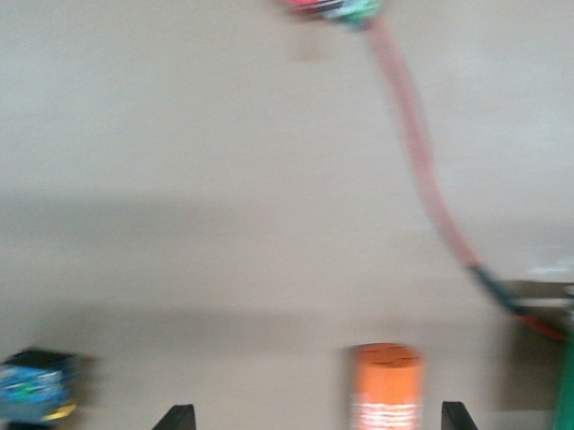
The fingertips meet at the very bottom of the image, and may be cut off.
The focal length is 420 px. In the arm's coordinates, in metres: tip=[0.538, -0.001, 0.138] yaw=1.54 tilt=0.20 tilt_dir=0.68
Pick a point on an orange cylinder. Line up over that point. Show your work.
Orange cylinder: pixel (388, 390)
Going straight down, the gripper lands at: (306, 290)
Offset right in the picture ~ 0.053 m
Offset up in the picture ~ -0.063 m
Picture right, in the arm's axes = (cos(yaw), sin(yaw)) = (cos(1.54), sin(1.54)) = (0.031, 1.000)
Picture up, in the arm's axes = (-sin(yaw), cos(yaw)) = (-1.000, 0.031)
Move = offset right * picture right + offset up * picture up = 0.053 * (0.031, 1.000) + (-0.063) * (-1.000, 0.031) = (0.065, 0.051) m
Goal = tip + move = (0.538, -0.001) + (0.065, 0.051) = (0.603, 0.050) m
Length of the move = sqrt(0.065**2 + 0.051**2) = 0.083 m
Lined up to begin with (within 0.02 m)? 0.083 >= 0.02, so no
